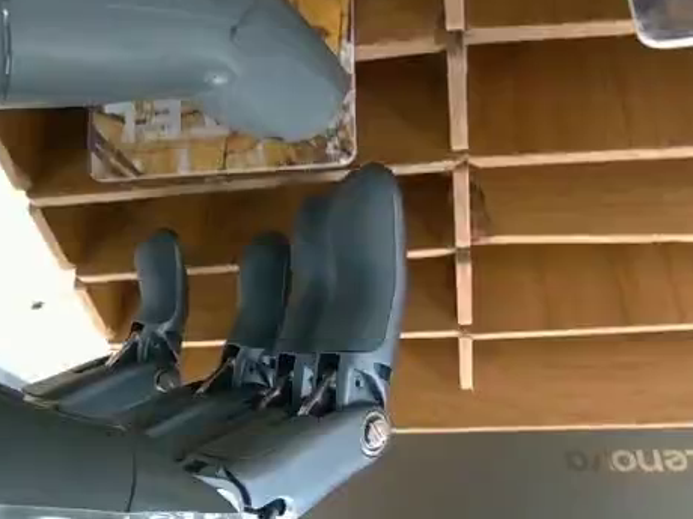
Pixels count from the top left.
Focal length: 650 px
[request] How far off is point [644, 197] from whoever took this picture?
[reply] 158 mm.
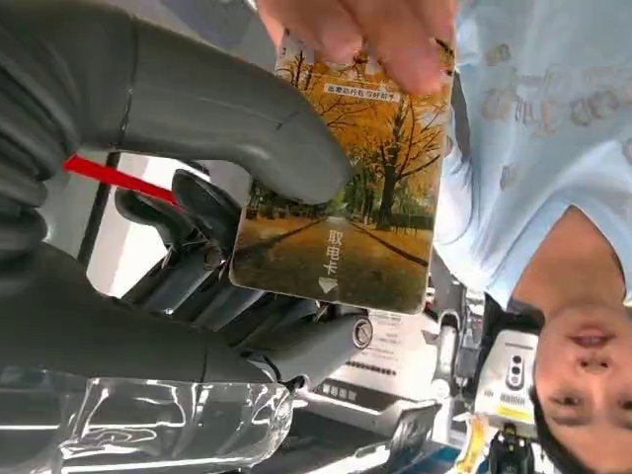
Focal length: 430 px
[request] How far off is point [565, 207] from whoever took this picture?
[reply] 576 mm.
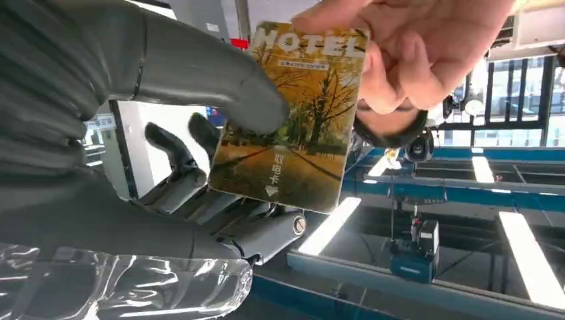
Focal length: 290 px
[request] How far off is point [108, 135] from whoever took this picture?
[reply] 3096 mm.
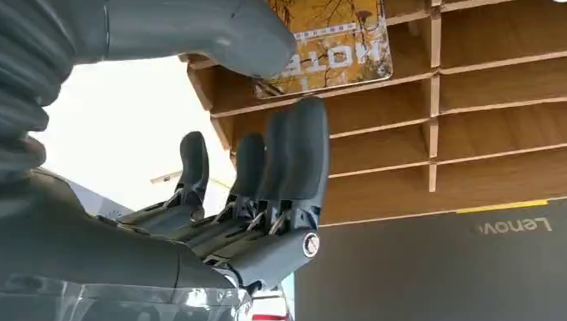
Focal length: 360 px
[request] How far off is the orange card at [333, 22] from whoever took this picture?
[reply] 144 mm.
